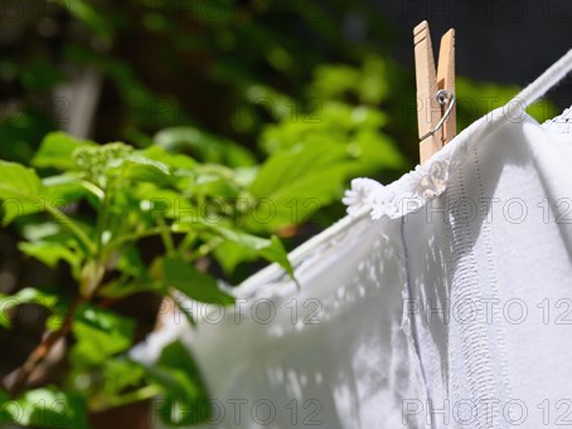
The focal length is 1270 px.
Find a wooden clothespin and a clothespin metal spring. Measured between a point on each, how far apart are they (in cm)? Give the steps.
Wooden clothespin: pixel (435, 91), depth ≈ 57.3 cm
Clothespin metal spring: pixel (446, 106), depth ≈ 57.0 cm
Gap in the image plane ≈ 0.9 cm
Depth gap = 57.3 - 57.0 = 0.3 cm
Total distance = √(gap in the image plane² + depth gap²) = √(0.9² + 0.3²) = 0.9 cm
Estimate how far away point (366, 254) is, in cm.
62.5
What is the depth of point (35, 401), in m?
0.677
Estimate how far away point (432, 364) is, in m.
0.571
